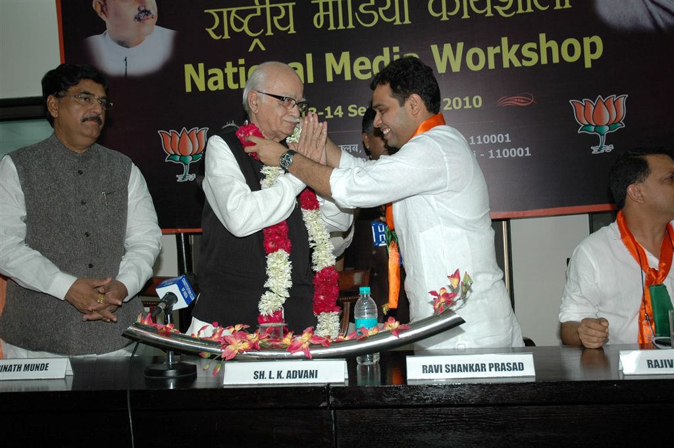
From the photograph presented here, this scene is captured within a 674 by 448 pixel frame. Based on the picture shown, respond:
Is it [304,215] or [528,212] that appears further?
[528,212]

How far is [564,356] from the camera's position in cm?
203

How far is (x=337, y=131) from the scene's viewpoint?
165 inches

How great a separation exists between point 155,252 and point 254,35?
1.88 metres

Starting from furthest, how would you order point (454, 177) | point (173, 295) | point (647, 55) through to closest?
point (647, 55) → point (454, 177) → point (173, 295)

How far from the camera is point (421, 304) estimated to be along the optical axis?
2.32 m

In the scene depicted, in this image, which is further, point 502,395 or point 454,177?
point 454,177

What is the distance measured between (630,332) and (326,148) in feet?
5.05

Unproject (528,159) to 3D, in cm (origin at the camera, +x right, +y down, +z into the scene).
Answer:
(119, -40, 399)

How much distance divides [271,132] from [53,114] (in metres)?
1.12

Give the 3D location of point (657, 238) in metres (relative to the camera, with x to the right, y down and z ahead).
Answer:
(1.42, 0.06, 2.85)

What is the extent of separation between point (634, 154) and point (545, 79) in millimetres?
1202

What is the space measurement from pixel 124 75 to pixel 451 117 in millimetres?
2215

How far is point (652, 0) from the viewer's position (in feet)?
12.7

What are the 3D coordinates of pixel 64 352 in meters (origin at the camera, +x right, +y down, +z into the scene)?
(-1.15, 0.54, 2.72)

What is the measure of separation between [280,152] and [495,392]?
1.21 meters

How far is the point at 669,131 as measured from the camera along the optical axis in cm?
384

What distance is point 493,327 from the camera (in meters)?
2.29

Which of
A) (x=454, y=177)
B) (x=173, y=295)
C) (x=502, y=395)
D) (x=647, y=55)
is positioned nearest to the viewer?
(x=502, y=395)

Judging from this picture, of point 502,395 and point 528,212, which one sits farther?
point 528,212

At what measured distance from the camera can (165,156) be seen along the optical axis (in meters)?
4.32

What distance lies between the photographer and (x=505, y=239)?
14.4 feet

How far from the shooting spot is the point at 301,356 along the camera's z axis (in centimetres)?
186
